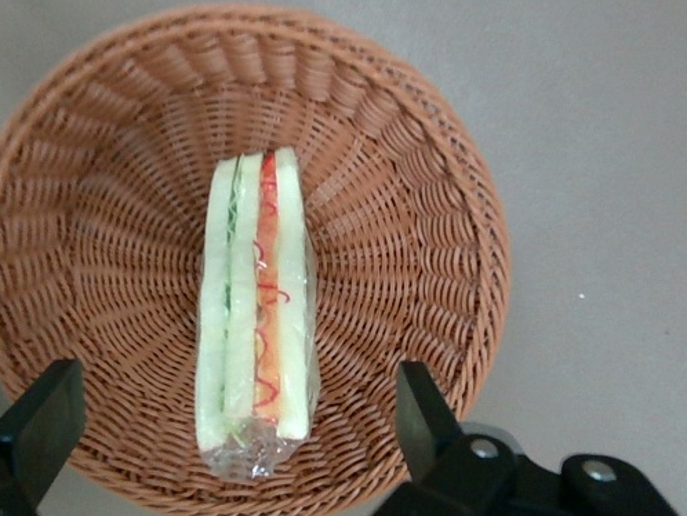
- Hooking the basket seen at (87, 272) and towing it rightward across the picture would take it which way, away from the centre or toward the centre?
- toward the centre
- Once the photo is flipped left to right, which side of the frame holds the basket seen at (87, 272), left or right?
- right
